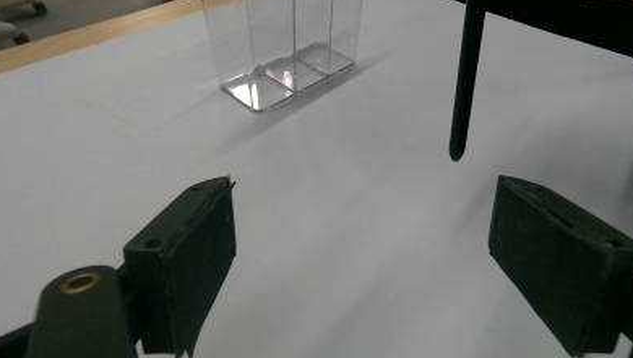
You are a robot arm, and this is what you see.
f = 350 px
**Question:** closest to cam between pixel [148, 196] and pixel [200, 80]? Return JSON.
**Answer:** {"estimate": "pixel [148, 196]"}

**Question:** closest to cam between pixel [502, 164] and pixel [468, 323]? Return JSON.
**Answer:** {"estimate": "pixel [468, 323]"}

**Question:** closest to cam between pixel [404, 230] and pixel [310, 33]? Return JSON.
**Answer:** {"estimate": "pixel [404, 230]"}

